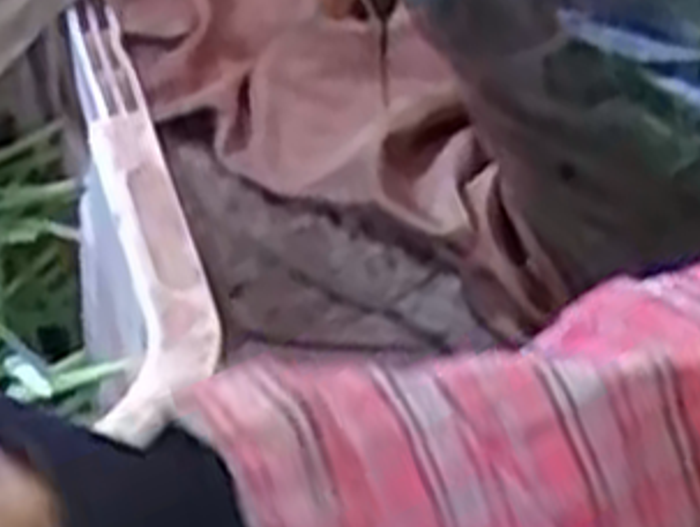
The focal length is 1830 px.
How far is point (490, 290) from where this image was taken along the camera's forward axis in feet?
3.641

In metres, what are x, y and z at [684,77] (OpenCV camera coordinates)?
(0.161, -0.089, 0.868)

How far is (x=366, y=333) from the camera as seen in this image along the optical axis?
110.0 centimetres

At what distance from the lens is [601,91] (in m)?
0.901

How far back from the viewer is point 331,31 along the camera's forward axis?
1.230 metres

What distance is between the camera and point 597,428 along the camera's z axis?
0.372 meters

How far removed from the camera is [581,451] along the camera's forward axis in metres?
0.370

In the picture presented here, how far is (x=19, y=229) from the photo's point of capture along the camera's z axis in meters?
0.773

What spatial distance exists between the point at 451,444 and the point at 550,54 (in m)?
0.591

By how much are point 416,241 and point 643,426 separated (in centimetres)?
77.3

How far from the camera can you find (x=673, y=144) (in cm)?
86.6

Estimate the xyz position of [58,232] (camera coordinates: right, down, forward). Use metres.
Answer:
(-0.120, -0.013, 0.771)

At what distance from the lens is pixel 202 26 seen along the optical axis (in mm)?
1303

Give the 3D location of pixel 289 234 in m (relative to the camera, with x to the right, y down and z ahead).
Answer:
(-0.038, -0.019, 1.183)

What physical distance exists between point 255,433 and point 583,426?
0.239 feet

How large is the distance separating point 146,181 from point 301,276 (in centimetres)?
51.2
